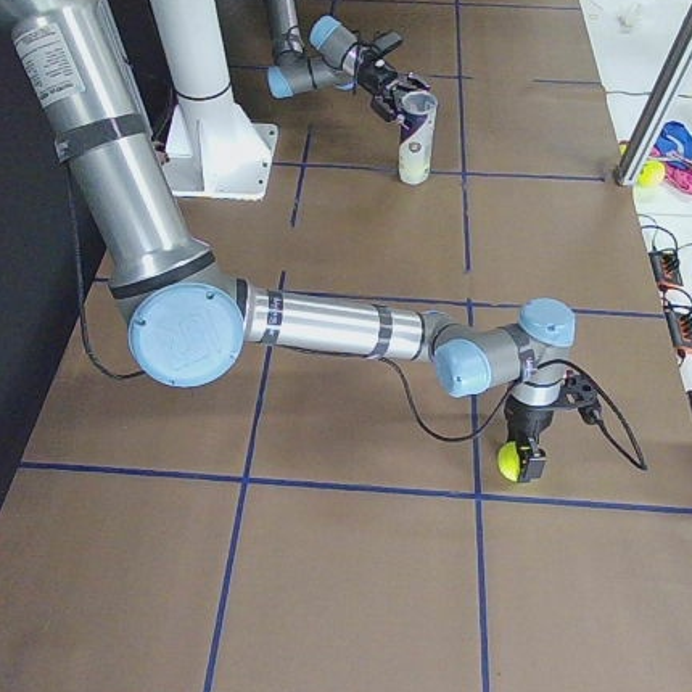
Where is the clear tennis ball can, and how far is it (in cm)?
(419, 113), 128.3 cm
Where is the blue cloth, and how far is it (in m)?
(675, 137), 1.687 m
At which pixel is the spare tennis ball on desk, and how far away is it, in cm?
(650, 174), 155.2 cm
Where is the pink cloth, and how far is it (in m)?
(687, 181), 1.572 m
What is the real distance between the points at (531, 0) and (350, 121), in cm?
86.8
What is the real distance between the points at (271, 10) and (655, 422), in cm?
128.4
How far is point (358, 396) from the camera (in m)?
1.116
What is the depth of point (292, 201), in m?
1.402
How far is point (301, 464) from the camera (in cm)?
103.8
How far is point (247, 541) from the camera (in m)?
0.964
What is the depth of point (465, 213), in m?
1.390
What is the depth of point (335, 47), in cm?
131.5
